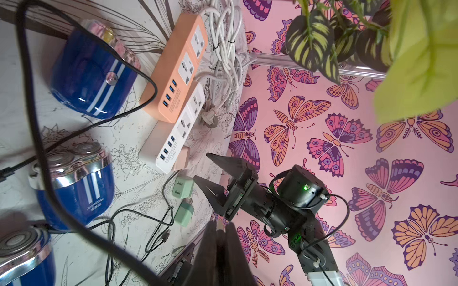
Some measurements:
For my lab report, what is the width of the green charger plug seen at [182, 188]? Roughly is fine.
4 cm

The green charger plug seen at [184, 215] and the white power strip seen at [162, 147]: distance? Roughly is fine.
21 cm

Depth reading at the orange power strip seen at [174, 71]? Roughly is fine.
22 cm

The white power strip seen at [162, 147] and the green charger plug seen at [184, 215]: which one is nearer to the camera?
The white power strip

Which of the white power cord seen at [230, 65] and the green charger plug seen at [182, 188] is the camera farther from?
The white power cord

